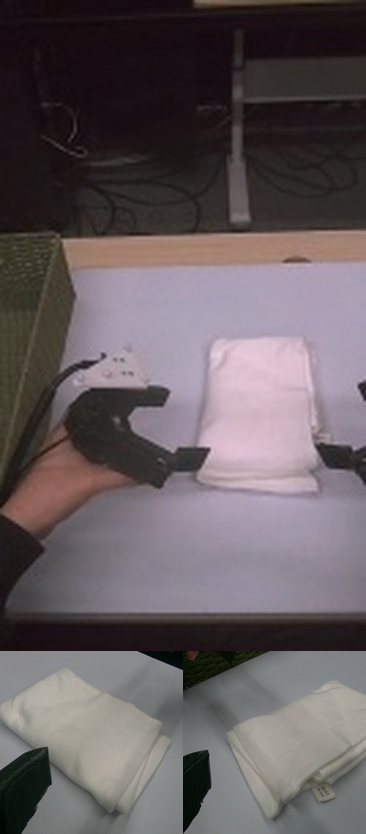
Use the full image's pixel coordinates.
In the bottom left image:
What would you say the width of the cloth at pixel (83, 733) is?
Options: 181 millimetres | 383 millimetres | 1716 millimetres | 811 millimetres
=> 181 millimetres
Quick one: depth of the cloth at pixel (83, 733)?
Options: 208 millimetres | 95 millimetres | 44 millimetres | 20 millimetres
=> 208 millimetres
